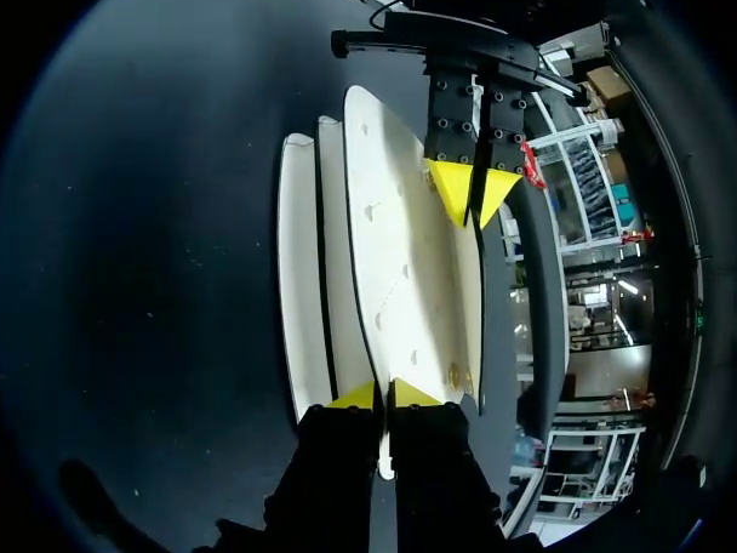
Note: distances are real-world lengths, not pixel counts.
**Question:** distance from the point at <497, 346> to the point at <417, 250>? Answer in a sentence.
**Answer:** Taking depth into account, the point at <497, 346> and the point at <417, 250> are 300mm apart.

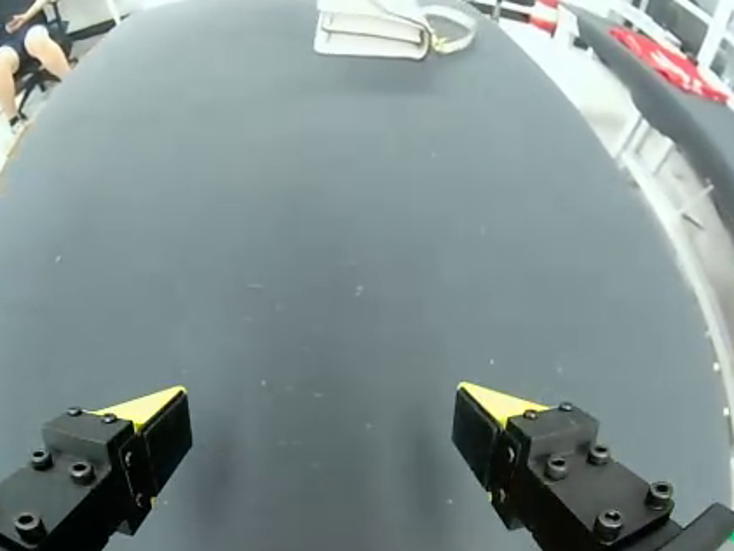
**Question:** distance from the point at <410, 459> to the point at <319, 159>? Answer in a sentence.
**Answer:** Taking depth into account, the point at <410, 459> and the point at <319, 159> are 221mm apart.

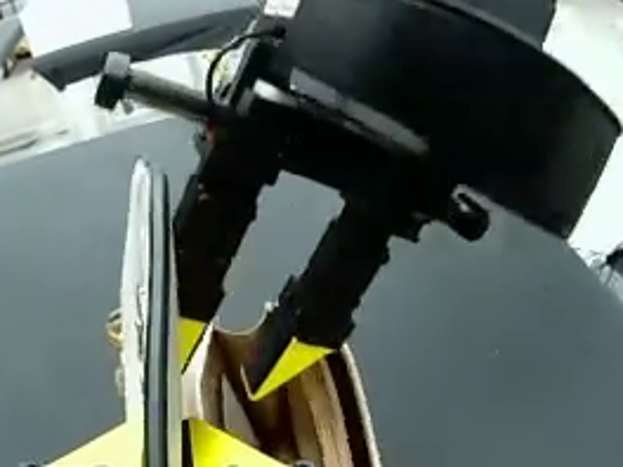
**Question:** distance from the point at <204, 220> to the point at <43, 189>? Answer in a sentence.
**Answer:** Taking depth into account, the point at <204, 220> and the point at <43, 189> are 568mm apart.

